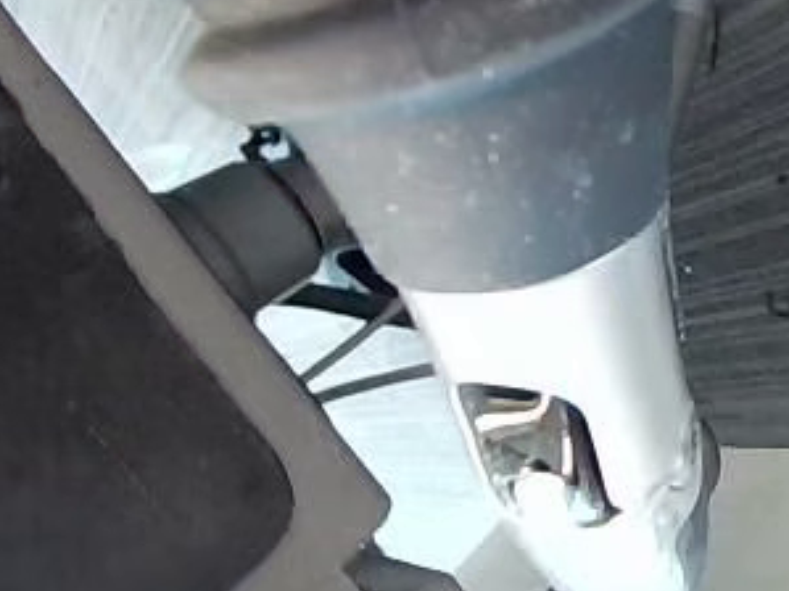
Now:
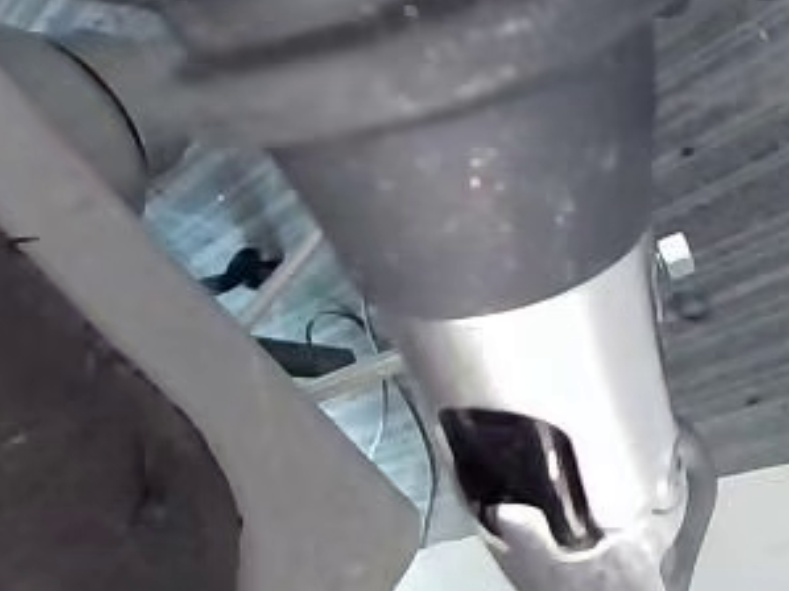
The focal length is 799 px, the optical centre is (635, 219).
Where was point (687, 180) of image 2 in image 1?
[781, 202]
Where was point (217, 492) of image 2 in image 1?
[281, 488]
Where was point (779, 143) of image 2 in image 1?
out of view
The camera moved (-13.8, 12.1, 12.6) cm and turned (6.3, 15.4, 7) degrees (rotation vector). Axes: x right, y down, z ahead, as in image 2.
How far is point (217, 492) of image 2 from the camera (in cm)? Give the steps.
Same point in image 1: (281, 488)
Lens distortion: small
With the camera's turn undone = (281, 488) rotated by (-6.3, -15.4, -7) degrees = (5, 717)
Parallax in y = 717 - 492 = 225 px
Pixels from centre = 717 - 219 = 498 px
Depth = (focal length * move down - pixels from centre * move ahead) / parallax = (799 * 12.1 - 498 * 12.6) / 225 = (9667.9 - 6274.8) / 225 = 3393.1 / 225 = 15.1 cm
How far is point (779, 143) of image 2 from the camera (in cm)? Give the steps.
Same point in image 1: out of view, so can't triangulate
Estimated depth ≈ 76.5 cm
